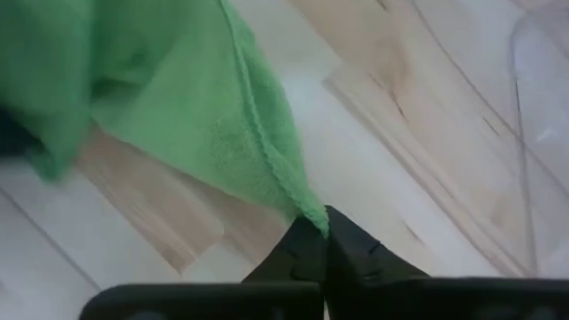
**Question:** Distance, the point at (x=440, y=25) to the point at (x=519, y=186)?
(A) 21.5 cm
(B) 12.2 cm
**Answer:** B

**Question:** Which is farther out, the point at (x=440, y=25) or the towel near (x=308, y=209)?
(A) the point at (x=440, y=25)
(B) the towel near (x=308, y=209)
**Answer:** A

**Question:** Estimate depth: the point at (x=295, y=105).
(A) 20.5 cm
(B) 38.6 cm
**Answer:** A

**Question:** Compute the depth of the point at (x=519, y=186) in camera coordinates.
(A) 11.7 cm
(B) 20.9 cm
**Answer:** B

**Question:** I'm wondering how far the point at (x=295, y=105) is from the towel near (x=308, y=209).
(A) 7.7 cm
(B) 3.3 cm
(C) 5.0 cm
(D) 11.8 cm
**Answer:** D

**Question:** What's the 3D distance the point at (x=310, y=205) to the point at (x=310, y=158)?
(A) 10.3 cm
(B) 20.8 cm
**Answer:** A

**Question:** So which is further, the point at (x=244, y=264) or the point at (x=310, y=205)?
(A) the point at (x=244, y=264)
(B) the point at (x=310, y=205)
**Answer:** A

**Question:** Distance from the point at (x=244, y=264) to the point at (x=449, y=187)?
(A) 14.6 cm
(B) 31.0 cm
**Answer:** A

